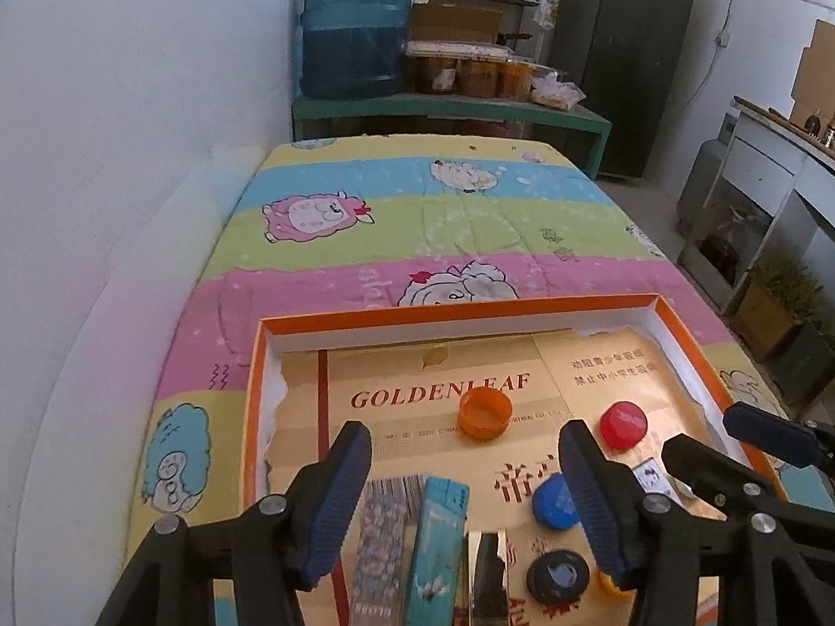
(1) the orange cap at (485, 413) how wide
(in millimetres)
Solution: Best guess: 30 mm.
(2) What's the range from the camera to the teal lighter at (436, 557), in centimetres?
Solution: It's about 15.1 cm away.
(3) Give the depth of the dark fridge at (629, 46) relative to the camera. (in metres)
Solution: Its depth is about 1.429 m.
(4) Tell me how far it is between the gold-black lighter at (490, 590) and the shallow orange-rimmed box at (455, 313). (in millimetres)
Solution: About 168 mm.
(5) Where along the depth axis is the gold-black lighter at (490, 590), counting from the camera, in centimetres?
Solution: 14.0 cm from the camera.
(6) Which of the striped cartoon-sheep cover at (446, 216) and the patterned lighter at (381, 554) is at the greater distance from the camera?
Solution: The striped cartoon-sheep cover is further away.
